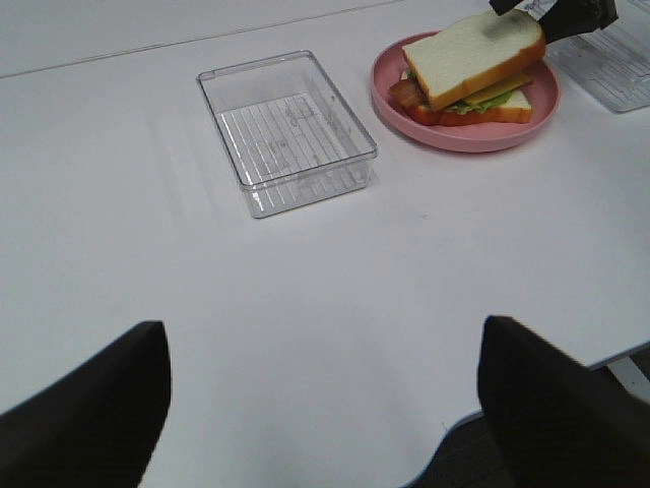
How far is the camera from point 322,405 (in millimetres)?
357

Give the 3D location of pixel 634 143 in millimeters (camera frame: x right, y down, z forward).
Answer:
(332, -83, 540)

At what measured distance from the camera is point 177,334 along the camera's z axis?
0.394 meters

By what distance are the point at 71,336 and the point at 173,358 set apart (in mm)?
85

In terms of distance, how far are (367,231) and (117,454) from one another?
380 millimetres

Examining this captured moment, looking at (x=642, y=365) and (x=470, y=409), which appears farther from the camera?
(x=642, y=365)

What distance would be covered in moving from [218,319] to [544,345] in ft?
1.089

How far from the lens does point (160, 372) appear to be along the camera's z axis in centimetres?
11.3

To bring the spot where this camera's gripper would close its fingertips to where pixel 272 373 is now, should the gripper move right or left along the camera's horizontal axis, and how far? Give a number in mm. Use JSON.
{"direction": "left", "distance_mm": 37}

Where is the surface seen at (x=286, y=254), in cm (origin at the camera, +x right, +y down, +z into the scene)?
(-3.2, 2.9, 44.6)

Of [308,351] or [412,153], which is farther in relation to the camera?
[412,153]

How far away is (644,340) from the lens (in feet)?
1.280

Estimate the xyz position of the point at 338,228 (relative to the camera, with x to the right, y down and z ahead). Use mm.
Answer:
(15, 6, 466)

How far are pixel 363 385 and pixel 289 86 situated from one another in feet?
1.202

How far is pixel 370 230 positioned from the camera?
1.522 feet

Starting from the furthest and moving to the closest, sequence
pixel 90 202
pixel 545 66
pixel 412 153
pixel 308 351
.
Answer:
pixel 545 66
pixel 412 153
pixel 90 202
pixel 308 351

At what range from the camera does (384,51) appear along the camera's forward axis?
0.606 metres

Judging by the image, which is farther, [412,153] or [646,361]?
[412,153]

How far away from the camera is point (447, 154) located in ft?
1.744

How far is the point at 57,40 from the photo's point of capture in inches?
26.92

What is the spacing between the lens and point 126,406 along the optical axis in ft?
0.316

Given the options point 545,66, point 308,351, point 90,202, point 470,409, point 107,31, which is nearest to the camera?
point 470,409

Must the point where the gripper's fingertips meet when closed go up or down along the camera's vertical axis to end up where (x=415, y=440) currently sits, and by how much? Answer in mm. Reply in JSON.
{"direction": "down", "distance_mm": 116}

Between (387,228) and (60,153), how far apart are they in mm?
353

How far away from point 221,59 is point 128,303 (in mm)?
367

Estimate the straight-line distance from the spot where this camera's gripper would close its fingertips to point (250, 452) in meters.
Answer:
0.253

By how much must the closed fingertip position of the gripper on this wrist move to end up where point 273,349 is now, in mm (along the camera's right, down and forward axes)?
(-38, 66, 265)
